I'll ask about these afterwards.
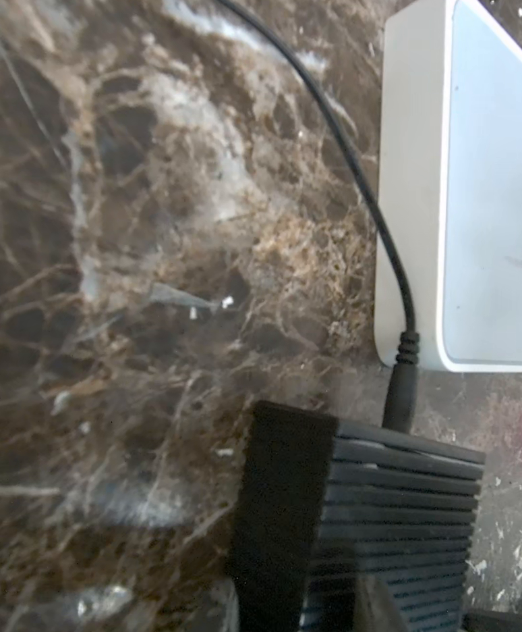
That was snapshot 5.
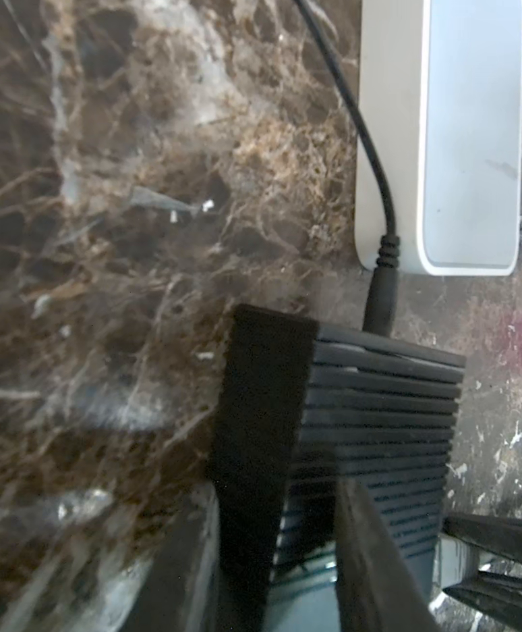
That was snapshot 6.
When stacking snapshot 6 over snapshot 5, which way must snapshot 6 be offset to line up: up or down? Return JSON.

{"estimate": "down"}

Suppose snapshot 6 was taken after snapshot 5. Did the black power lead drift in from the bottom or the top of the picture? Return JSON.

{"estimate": "the bottom"}

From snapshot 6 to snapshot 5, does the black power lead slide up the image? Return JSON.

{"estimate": "no"}

